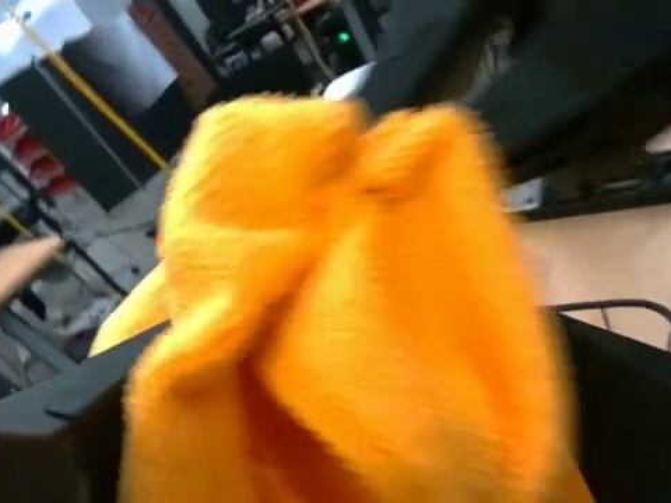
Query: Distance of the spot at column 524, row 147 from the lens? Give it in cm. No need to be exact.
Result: 9
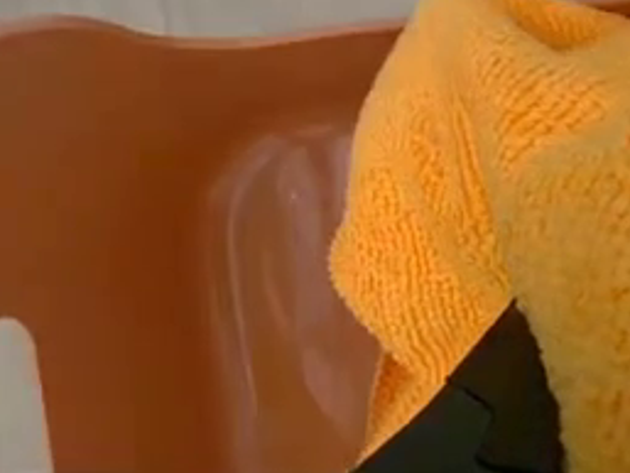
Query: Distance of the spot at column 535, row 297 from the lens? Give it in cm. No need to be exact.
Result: 7
